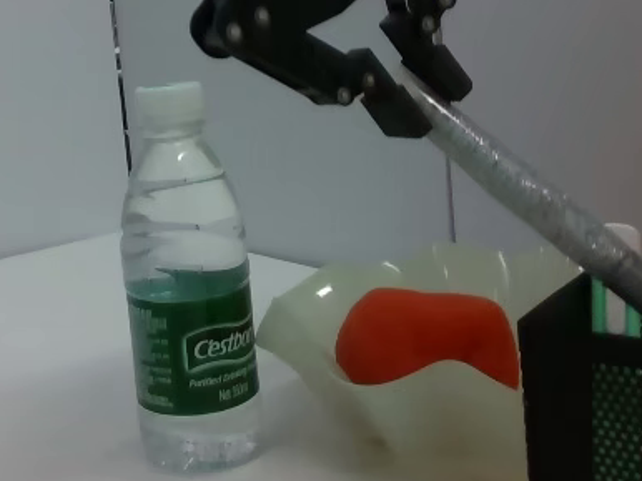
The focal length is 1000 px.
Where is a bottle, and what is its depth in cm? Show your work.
Pixel: (183, 230)
Opposite edges: (166, 86), (207, 470)
Size in the image = √((207 - 166)² + (470 - 86)²) = 386 px
True size ≈ 17.6 cm
Distance from the camera = focal length · true size / size in the image = 1000 · 17.6 / 386 = 45.6 cm
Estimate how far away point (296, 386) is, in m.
0.557
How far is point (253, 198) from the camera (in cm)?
86.0
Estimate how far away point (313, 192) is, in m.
0.796
